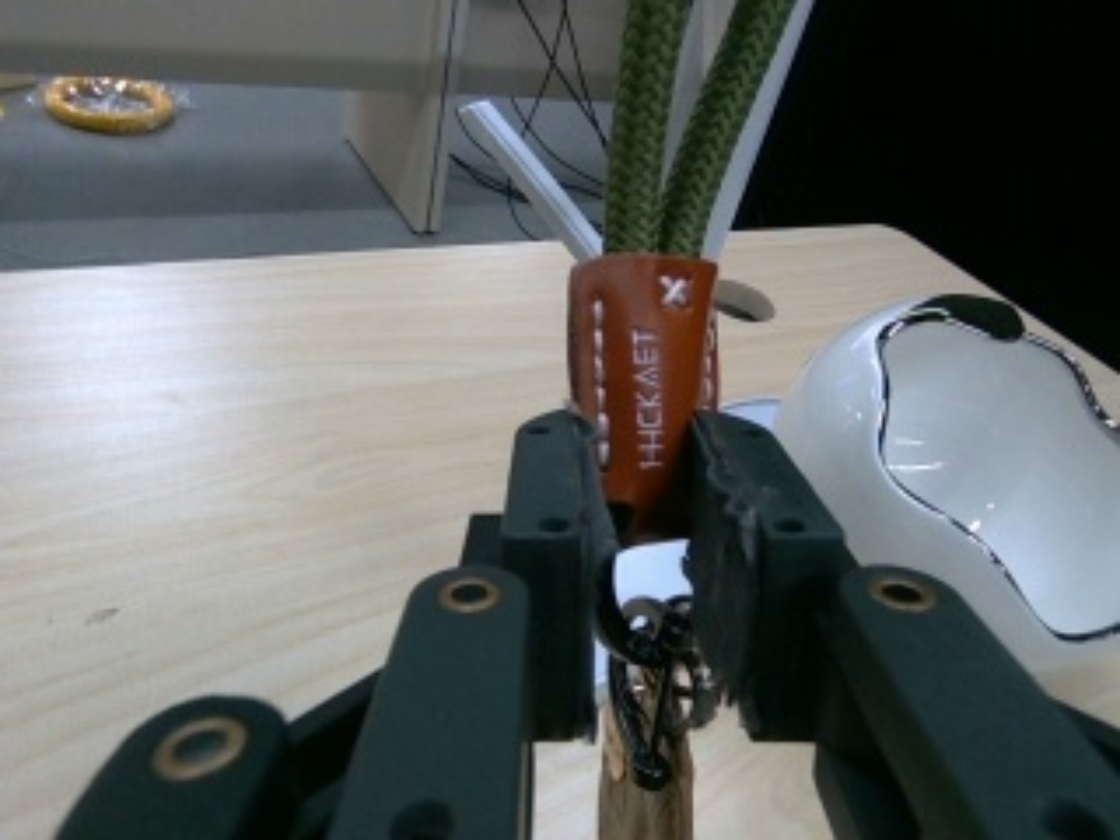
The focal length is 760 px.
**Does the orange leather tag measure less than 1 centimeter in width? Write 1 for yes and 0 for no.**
0

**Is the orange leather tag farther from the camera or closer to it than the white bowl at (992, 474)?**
closer

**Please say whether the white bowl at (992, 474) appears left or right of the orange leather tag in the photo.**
right

